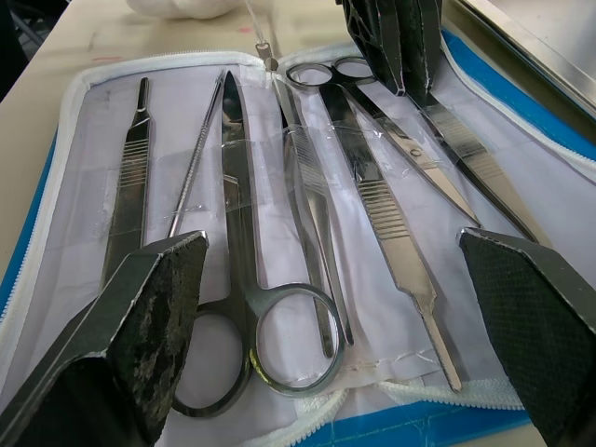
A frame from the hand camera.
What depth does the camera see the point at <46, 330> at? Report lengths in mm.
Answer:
86 millimetres
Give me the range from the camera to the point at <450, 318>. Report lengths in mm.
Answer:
86 millimetres
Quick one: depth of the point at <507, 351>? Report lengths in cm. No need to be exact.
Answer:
7 centimetres
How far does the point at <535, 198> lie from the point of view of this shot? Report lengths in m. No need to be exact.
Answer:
0.10 metres
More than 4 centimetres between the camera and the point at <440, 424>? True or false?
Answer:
true
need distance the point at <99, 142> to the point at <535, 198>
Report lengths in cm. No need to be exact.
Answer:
15 centimetres
